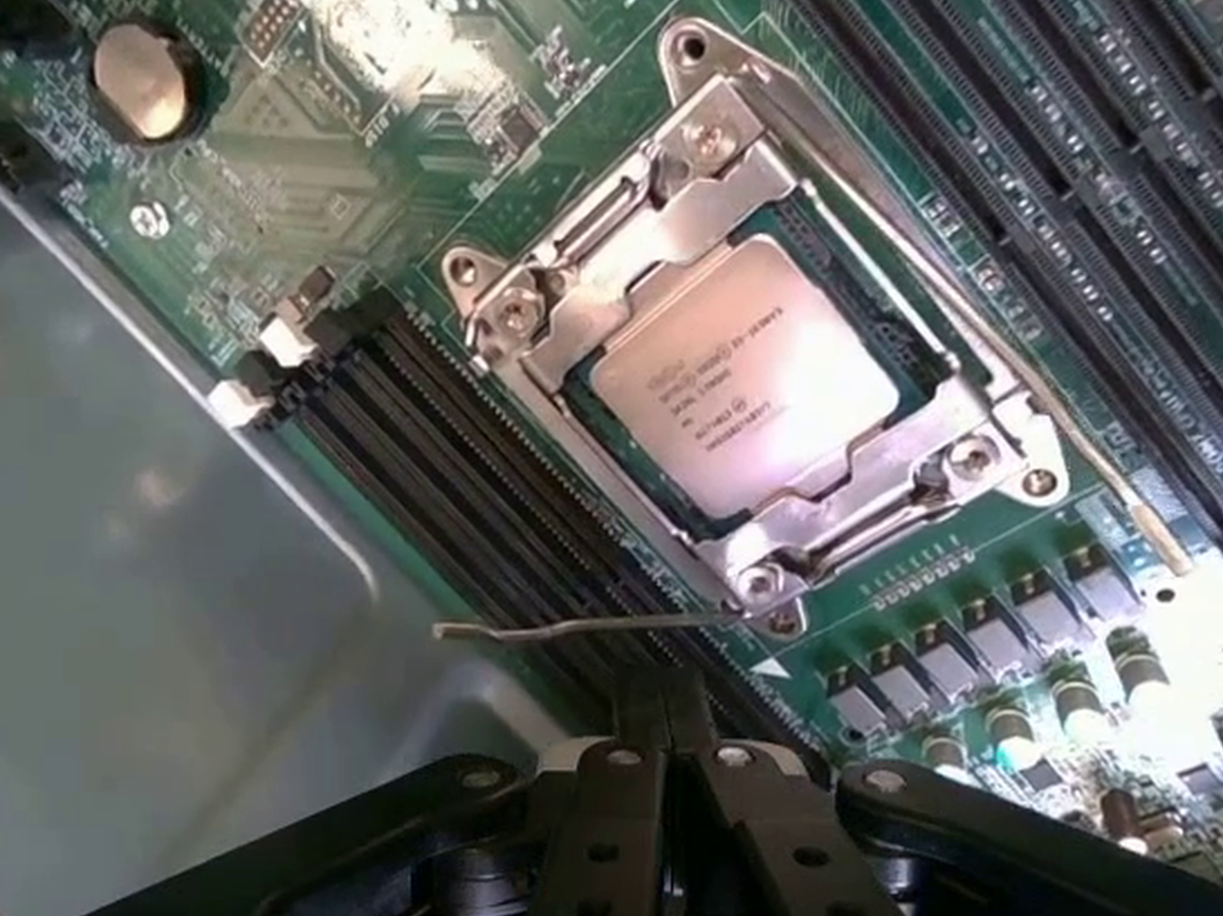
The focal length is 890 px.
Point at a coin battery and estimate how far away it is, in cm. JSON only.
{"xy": [142, 77], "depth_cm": 16.1}
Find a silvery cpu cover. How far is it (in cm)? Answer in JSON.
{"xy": [607, 252], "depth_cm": 15.0}
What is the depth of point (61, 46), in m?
0.164
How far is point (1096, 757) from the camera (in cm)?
17.5
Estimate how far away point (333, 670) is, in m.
0.176
